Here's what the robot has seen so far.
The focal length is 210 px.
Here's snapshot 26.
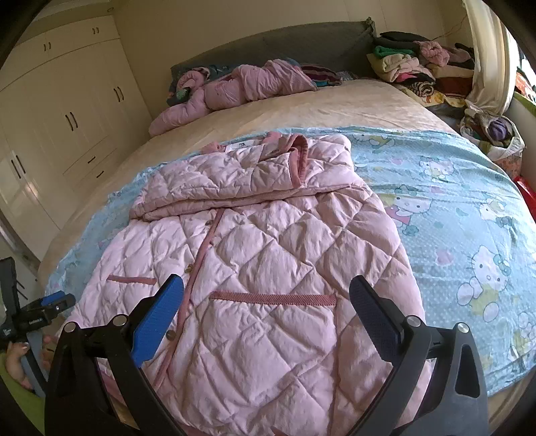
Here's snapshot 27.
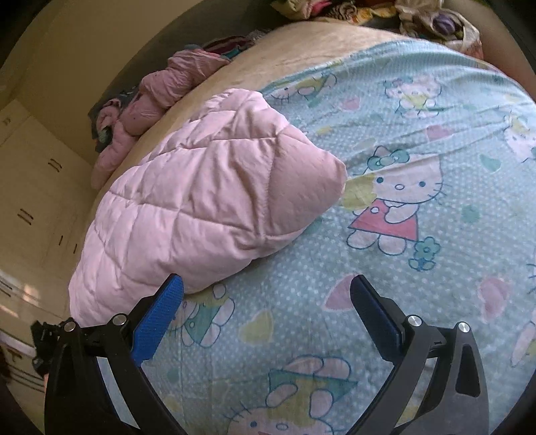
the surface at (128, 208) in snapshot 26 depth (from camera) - 55.8 cm
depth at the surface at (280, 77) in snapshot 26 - 109.5 cm
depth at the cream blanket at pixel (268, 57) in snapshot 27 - 58.1 cm
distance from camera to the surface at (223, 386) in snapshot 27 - 13.4 cm
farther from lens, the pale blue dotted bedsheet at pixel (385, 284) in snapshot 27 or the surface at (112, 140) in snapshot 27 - the surface at (112, 140) in snapshot 27
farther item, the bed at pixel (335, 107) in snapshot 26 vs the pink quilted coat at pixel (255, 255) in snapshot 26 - the bed
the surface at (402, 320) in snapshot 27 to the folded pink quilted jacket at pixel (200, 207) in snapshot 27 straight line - 13.6 cm
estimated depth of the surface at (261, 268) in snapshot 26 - 23.9 cm
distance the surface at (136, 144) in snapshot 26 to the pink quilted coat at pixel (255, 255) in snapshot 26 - 278.1 cm
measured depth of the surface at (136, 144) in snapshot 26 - 218.4 cm
